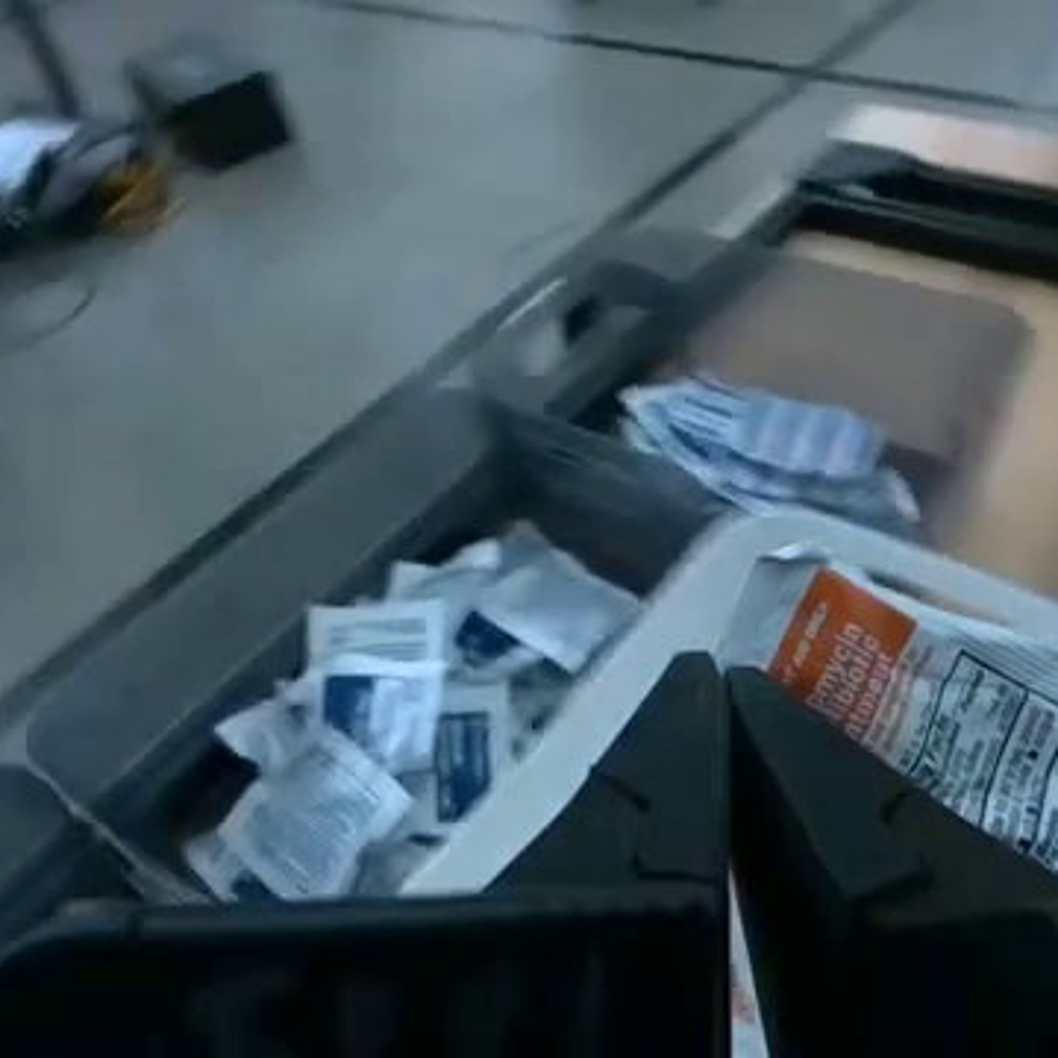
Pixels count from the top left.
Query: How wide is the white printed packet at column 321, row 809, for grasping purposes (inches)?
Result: roughly 2.0 inches
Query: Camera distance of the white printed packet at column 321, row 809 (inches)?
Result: roughly 11.9 inches
